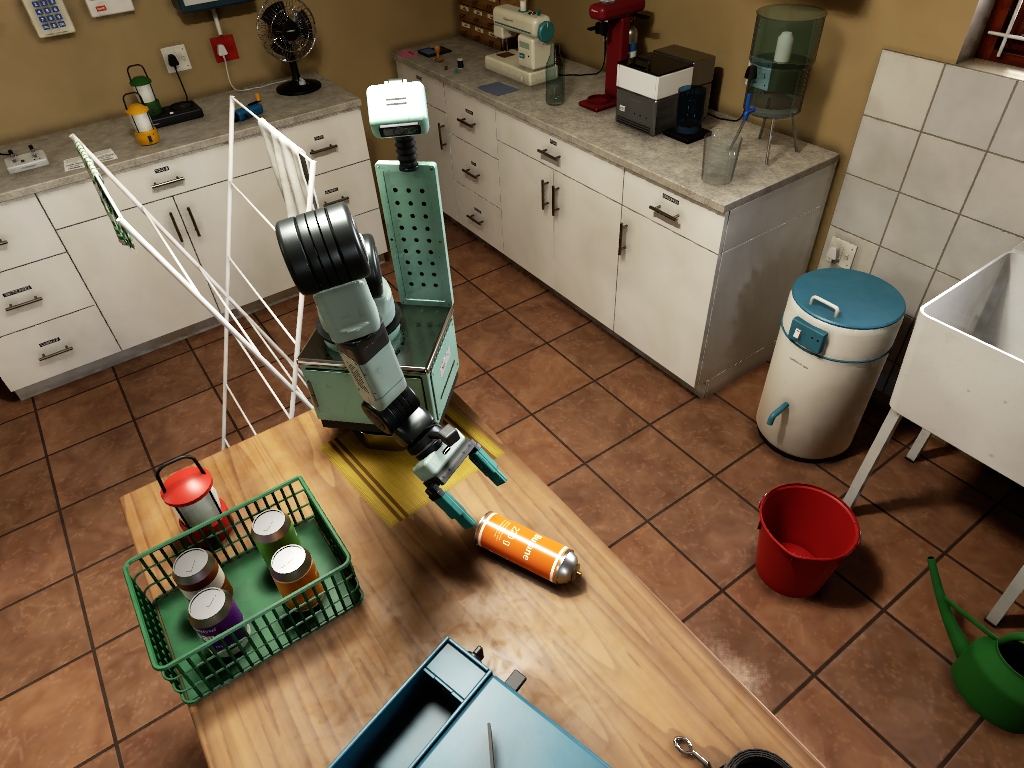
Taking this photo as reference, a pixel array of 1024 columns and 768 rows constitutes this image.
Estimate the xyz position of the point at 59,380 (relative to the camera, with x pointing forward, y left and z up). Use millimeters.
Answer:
(3006, 2029, 16)

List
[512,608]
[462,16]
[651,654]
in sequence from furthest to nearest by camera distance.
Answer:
[462,16], [512,608], [651,654]

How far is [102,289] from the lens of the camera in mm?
2843

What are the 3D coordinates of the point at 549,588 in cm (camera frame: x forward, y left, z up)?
(114.2, -6.4, -34.8)

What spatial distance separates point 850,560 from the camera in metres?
2.173

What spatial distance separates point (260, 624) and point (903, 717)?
1704 mm

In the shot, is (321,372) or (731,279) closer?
(321,372)

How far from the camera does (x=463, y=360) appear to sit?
9.926 feet

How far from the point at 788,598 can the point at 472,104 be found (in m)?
2.476

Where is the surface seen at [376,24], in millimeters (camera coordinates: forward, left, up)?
(3444, 696, 1847)

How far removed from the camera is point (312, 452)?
4.612 ft

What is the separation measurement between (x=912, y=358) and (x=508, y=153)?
6.359ft

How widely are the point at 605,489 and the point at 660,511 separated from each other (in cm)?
21.0

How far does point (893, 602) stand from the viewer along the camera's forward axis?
6.753ft

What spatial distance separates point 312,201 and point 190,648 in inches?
40.09

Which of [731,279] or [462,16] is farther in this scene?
[462,16]

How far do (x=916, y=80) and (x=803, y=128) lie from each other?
0.426 meters

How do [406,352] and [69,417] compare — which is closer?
[406,352]

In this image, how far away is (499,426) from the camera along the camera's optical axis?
8.866ft

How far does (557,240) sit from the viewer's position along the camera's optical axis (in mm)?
3034

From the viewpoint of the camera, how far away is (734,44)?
2.549m

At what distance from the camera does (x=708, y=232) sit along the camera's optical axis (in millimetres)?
2260

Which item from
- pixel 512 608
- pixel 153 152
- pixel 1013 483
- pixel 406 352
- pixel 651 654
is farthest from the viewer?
pixel 153 152
